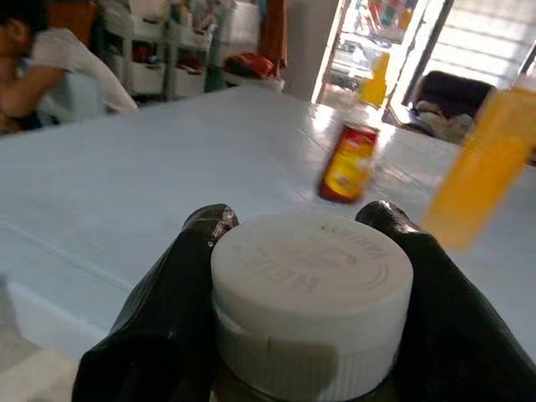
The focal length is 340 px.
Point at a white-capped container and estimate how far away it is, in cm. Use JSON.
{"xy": [313, 288], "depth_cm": 5.6}
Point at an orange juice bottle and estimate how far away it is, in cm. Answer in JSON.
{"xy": [496, 152], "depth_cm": 29.8}
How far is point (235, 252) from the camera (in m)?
0.065
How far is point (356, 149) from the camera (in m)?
0.340
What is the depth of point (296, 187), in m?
0.397
